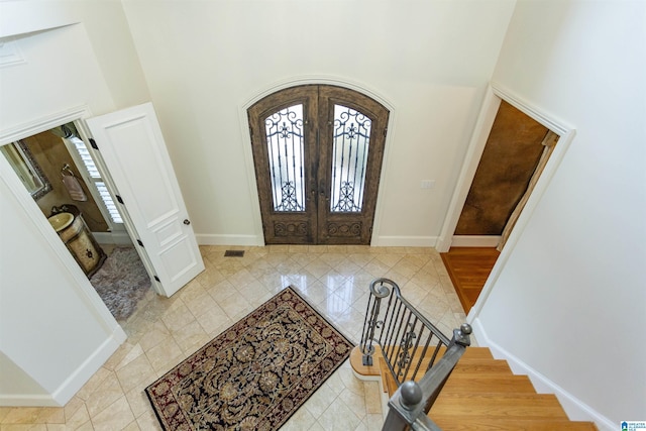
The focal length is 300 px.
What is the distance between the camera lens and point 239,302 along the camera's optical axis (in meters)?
3.76

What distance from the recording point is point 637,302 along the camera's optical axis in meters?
1.68

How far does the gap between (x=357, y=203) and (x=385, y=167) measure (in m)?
0.67

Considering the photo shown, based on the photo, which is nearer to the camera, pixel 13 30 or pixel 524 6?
pixel 13 30

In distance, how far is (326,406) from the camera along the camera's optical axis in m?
2.78

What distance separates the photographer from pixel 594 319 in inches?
77.2

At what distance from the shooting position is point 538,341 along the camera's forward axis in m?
2.47

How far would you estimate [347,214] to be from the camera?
4.35 metres

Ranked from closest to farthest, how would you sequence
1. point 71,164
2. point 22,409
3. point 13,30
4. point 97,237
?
point 13,30 → point 22,409 → point 71,164 → point 97,237

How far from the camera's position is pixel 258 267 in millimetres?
4242

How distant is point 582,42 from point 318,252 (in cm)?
352

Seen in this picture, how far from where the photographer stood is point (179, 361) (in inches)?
123

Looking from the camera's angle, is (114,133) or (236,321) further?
(236,321)

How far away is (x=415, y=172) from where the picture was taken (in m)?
3.94

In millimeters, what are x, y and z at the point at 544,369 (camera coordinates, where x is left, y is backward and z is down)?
(-1761, -2393, 1227)

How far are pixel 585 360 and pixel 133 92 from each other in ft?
14.7

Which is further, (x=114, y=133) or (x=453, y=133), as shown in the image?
(x=453, y=133)

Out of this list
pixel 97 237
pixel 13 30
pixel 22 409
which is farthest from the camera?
pixel 97 237

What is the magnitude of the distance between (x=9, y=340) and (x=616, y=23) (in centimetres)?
472

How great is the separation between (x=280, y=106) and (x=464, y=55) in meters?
2.04

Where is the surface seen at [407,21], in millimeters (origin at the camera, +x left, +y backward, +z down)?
(-830, -2965, -1908)

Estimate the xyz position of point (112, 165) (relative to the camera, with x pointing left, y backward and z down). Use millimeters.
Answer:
(1997, -2857, -479)

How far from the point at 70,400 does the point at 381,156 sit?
4074mm
